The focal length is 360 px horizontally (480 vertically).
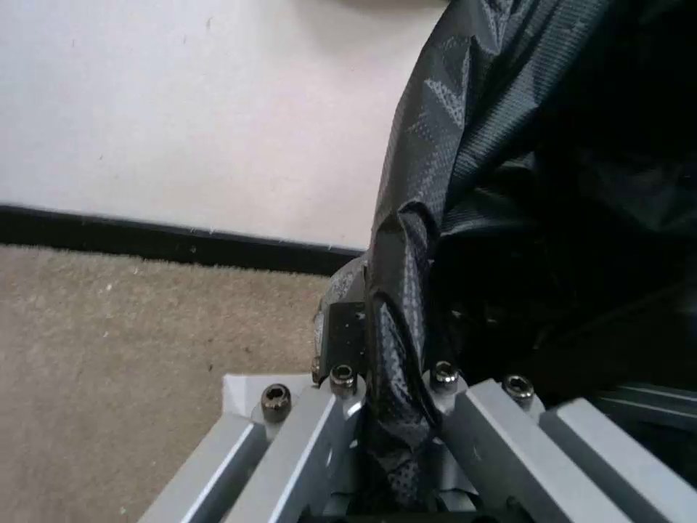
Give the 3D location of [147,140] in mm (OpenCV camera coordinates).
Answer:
(-265, -126, 462)

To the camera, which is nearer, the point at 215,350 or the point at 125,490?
the point at 125,490

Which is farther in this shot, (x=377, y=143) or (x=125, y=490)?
(x=377, y=143)

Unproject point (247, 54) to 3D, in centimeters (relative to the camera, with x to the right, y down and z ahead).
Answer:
(-12.3, -19.4, 42.8)

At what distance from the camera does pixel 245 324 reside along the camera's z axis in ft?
1.816

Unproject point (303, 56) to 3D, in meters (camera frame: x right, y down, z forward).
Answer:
(-0.057, -0.198, 0.441)

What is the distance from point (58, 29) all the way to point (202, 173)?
0.190 metres

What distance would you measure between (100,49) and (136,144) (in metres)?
0.092

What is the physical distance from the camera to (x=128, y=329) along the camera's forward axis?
0.486 m

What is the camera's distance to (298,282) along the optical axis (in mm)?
634

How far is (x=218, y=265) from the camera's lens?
1.939 feet

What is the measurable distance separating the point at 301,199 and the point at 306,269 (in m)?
0.112

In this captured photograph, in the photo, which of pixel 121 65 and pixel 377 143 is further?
pixel 377 143

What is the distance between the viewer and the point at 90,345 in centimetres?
45.8

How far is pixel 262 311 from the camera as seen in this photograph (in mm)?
575

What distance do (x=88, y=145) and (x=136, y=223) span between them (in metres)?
0.102

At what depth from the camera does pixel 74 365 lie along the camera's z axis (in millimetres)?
439

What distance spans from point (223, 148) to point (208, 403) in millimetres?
260

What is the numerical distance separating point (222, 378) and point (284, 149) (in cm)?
25.8

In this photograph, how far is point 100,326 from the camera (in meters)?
0.475

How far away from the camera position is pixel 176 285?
1.801ft
